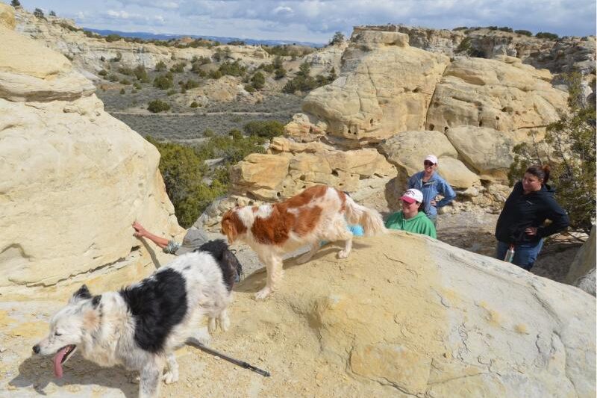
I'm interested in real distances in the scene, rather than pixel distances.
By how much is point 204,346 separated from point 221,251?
2.82 feet

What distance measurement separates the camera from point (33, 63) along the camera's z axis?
505 cm

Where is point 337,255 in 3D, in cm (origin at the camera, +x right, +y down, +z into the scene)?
(45, 64, 499)

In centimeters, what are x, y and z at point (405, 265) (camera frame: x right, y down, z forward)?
(112, 70, 459)

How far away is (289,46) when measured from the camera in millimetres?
78938

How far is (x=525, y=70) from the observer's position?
1678cm

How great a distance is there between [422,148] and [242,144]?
45.3ft

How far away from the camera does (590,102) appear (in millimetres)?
12812

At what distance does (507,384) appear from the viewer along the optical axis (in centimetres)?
340

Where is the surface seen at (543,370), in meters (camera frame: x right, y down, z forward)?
(1.95, 1.36, 3.47)

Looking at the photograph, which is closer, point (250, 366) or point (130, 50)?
point (250, 366)

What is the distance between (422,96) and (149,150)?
11655 millimetres

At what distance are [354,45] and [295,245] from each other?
12703mm

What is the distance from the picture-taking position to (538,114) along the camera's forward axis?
15.4 m

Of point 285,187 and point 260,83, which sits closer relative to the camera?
point 285,187

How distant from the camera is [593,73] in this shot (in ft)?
79.4

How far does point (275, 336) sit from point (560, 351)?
2429 millimetres

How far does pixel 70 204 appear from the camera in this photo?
488cm

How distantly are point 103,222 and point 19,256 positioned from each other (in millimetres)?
948

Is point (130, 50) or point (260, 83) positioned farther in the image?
point (130, 50)

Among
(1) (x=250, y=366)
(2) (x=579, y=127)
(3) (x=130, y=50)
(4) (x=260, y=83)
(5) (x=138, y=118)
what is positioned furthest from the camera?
(3) (x=130, y=50)

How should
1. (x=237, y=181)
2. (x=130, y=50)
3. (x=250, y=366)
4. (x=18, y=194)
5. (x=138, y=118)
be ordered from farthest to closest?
(x=130, y=50) → (x=138, y=118) → (x=237, y=181) → (x=18, y=194) → (x=250, y=366)

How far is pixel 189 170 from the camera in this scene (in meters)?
16.9
